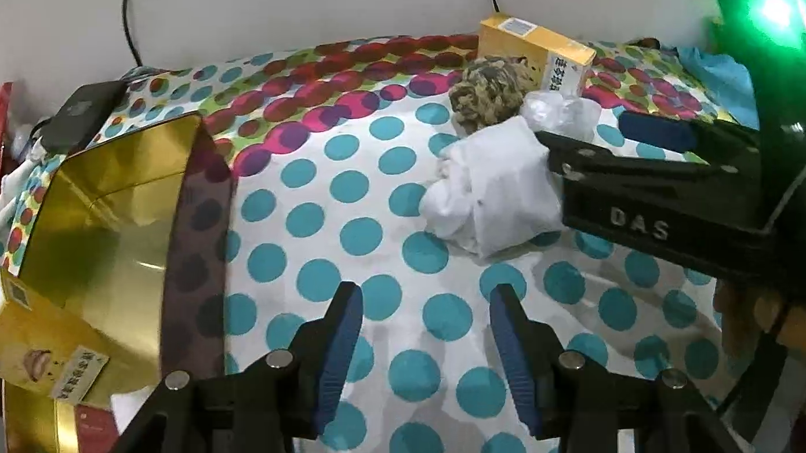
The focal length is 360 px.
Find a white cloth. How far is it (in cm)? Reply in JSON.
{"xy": [493, 196], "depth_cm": 15.6}
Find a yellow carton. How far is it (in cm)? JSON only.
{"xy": [558, 61], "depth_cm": 22.5}
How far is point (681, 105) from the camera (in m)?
0.272
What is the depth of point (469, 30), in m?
0.331
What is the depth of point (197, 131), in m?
0.172
